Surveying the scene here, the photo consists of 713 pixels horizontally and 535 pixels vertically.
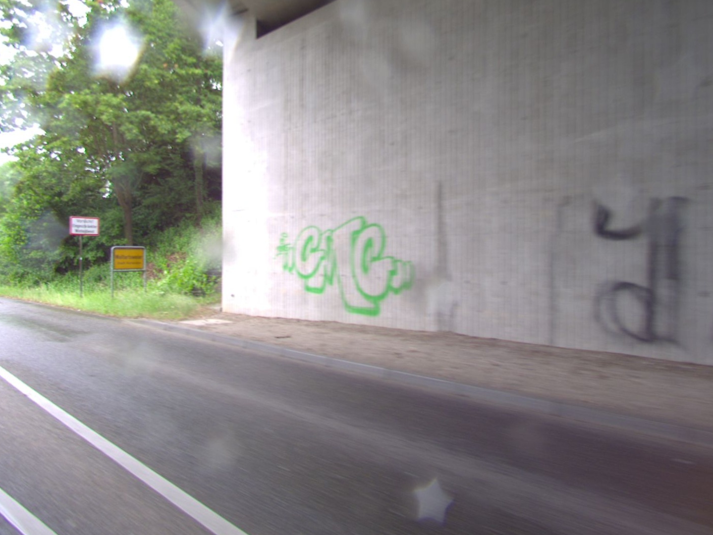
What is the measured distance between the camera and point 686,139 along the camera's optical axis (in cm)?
608

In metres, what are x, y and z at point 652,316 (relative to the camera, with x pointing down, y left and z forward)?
(0.58, -3.65, 6.38)

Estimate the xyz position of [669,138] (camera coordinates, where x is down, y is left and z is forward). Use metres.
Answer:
(-1.54, -3.82, 6.23)

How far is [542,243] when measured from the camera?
24.0ft

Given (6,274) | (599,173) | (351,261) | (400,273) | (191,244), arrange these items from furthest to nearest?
(6,274) → (191,244) → (351,261) → (400,273) → (599,173)

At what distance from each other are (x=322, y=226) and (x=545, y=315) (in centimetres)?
486

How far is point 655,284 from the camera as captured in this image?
20.8 feet

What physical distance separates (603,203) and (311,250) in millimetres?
5770

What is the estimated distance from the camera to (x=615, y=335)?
672 centimetres

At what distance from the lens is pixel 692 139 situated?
611 centimetres

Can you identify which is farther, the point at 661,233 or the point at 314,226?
the point at 314,226

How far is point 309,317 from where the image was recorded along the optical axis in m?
10.7

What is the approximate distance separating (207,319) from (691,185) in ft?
31.9

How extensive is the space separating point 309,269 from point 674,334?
666 cm

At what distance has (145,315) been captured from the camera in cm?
1193

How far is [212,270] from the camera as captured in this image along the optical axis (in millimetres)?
16985

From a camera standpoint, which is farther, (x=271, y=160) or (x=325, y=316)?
(x=271, y=160)

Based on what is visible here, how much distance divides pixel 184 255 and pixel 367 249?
13504 millimetres

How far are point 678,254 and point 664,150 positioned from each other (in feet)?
4.11

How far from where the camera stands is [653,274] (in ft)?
21.0

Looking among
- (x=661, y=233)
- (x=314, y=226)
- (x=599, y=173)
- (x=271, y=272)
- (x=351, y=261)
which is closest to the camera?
(x=661, y=233)

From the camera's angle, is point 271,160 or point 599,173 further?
point 271,160

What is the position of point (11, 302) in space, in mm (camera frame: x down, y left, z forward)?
(1320, 13326, 19032)
